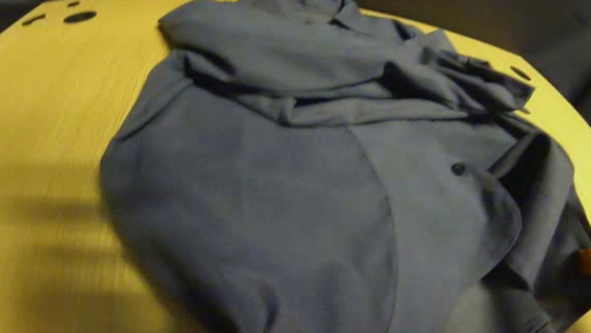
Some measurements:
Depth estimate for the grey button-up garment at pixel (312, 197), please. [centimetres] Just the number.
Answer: 21.4
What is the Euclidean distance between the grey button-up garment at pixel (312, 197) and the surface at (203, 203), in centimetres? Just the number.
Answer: 6.9
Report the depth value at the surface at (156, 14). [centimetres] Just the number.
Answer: 42.2
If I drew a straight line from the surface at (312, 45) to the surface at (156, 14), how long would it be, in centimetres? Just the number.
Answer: 28.8
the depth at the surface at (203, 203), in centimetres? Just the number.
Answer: 19.3
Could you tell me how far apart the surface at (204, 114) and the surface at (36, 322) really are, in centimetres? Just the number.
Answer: 20.3
